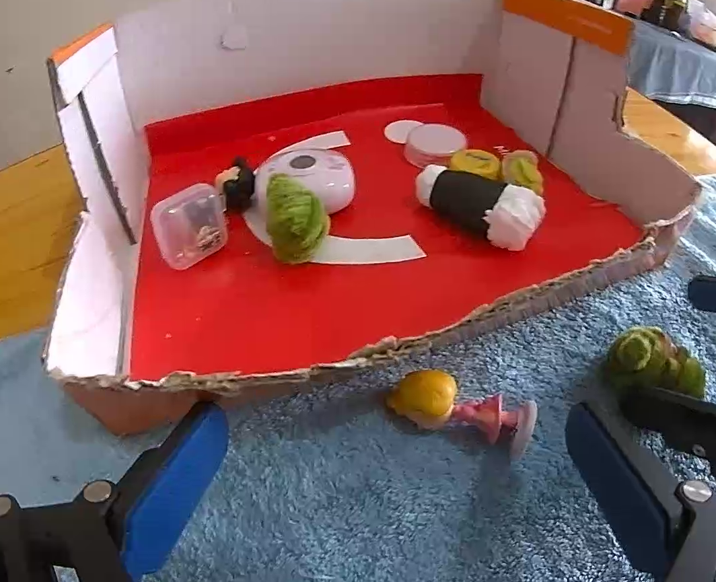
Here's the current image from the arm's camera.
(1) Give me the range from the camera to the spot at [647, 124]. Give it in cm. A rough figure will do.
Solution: 33 cm.
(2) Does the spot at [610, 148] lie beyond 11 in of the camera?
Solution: Nope.
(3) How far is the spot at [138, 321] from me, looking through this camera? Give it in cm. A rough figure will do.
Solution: 16 cm.
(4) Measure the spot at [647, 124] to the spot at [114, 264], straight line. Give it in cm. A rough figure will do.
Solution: 48 cm.
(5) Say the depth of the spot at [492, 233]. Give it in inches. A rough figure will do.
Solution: 7 in.
